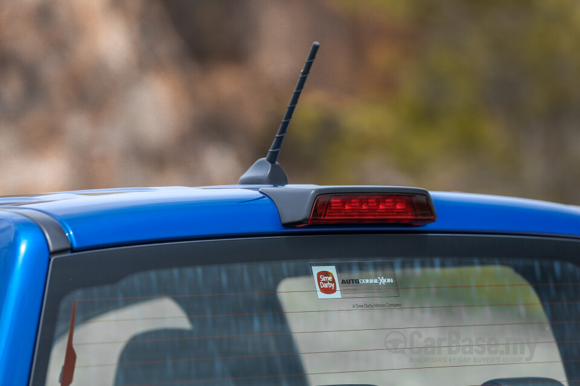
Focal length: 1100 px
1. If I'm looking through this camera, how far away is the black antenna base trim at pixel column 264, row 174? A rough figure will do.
Around 2.21 meters.
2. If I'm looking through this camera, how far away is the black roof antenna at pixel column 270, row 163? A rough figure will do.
Around 2.23 meters.
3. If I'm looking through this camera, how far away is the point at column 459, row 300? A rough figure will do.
Around 1.70 meters.
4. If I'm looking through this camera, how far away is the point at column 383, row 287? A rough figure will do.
Around 1.65 meters.
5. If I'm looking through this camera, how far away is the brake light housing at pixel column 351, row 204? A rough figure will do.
Around 1.67 meters.
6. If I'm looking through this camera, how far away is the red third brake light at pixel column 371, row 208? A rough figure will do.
Around 1.68 meters.
